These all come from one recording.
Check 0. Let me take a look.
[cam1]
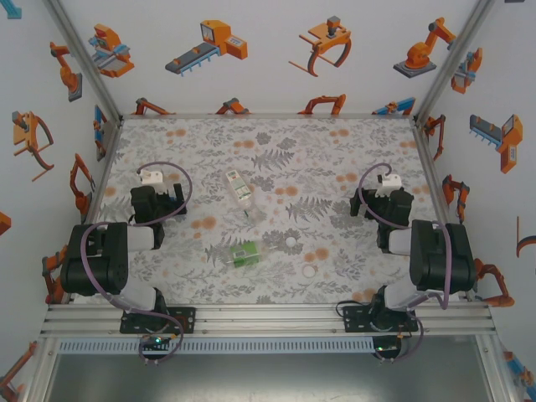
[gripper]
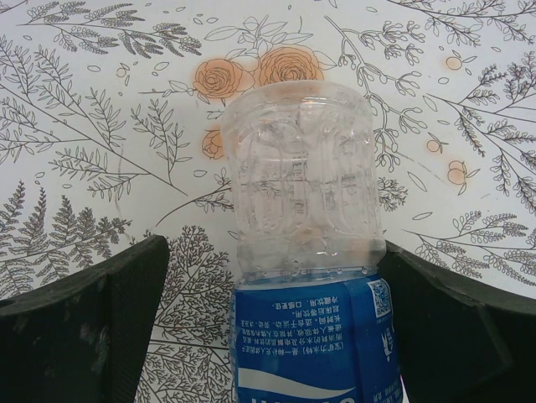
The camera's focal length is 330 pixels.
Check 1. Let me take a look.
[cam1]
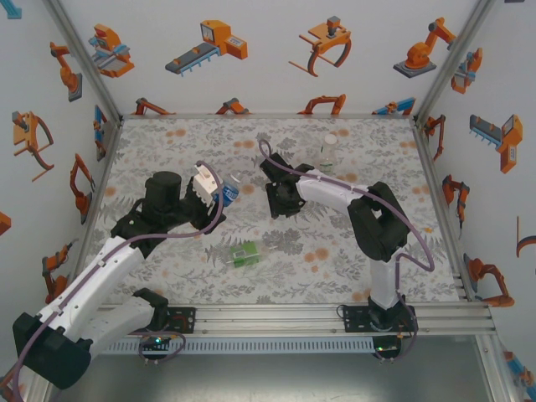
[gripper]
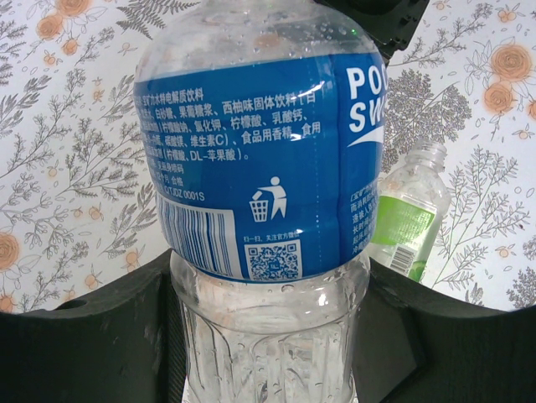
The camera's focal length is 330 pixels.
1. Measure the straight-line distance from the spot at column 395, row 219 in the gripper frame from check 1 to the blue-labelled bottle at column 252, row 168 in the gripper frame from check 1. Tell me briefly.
They're about 223 mm apart.
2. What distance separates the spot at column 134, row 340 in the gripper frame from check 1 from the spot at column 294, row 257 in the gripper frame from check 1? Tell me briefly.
Close to 43 mm.
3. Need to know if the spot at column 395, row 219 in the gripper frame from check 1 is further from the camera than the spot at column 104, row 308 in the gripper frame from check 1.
yes
